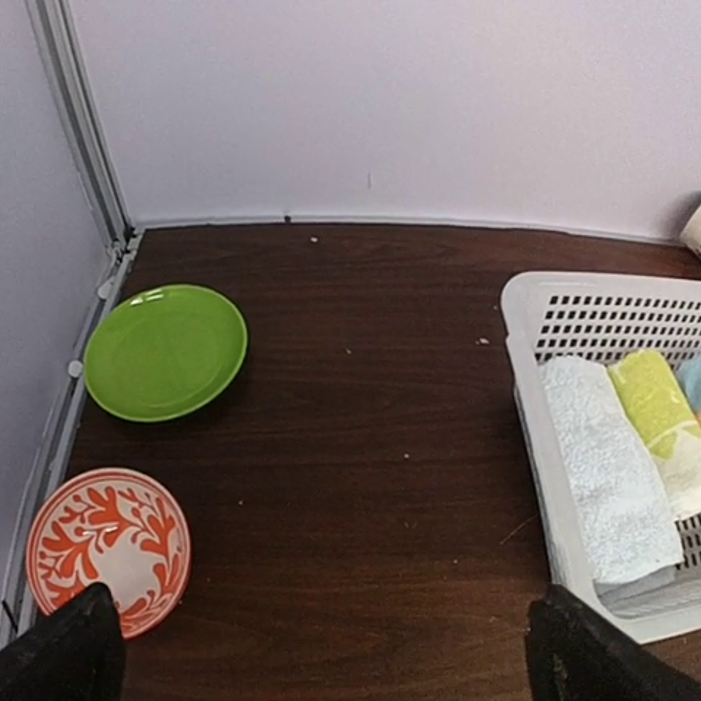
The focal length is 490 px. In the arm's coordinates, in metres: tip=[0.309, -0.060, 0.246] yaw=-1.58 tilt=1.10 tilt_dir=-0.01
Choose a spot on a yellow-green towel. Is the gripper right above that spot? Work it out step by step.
Yellow-green towel: at (653, 400)
Spot straight below the gripper: (322, 674)
Gap right in the image ≈ 0.257 m
Gap up in the image ≈ 0.168 m
Image right, in the arm's axes = (cos(yaw), sin(yaw)) = (cos(-1.58), sin(-1.58)) = (-0.009, -1.000)
Image up, in the arm's axes = (-sin(yaw), cos(yaw)) = (1.000, -0.009)
Move = gap right × image right + gap up × image up = 0.257 × (-0.009, -1.000) + 0.168 × (1.000, -0.009) = (0.166, -0.259) m
Target = tip + move = (0.309, -0.060) + (0.166, -0.259) = (0.475, -0.319) m
Length of the move = √(0.166² + (-0.259)²) = 0.308 m
Lined up (within 0.02 m)? 0.308 ≥ 0.02, so no
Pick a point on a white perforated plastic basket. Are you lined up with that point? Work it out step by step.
White perforated plastic basket: at (589, 314)
Spot straight below the gripper: (322, 674)
Gap right in the image ≈ 0.214 m
Gap up in the image ≈ 0.243 m
Image right, in the arm's axes = (cos(yaw), sin(yaw)) = (cos(-1.58), sin(-1.58)) = (-0.009, -1.000)
Image up, in the arm's axes = (-sin(yaw), cos(yaw)) = (1.000, -0.009)
Move = gap right × image right + gap up × image up = 0.214 × (-0.009, -1.000) + 0.243 × (1.000, -0.009) = (0.241, -0.216) m
Target = tip + move = (0.309, -0.060) + (0.241, -0.216) = (0.550, -0.276) m
Length of the move = √(0.241² + (-0.216)²) = 0.324 m
Lined up (within 0.02 m)? 0.324 ≥ 0.02, so no
